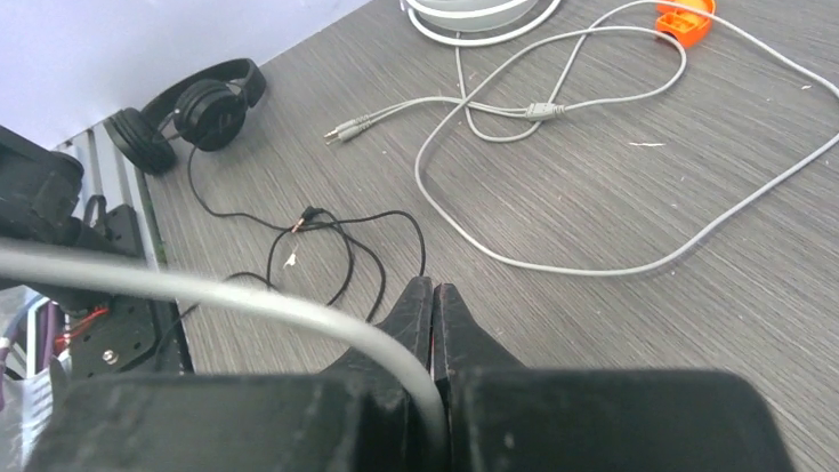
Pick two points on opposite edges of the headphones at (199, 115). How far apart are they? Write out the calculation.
True size ≈ 16.1 cm
Endpoints: (123, 152), (265, 83)
Size in the image = √((265 − 123)² + (152 − 83)²) = 158 px
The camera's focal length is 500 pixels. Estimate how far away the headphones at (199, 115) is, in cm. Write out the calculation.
Depth = focal length × true size / size in the image = 500 × 16.1 / 158 = 50.9 cm
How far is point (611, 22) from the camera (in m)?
0.475
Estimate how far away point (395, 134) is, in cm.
46.1
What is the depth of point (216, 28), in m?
0.641
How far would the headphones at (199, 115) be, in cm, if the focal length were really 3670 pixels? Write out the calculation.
Depth = focal length × true size / size in the image = 3670 × 16.1 / 158 = 374.0 cm
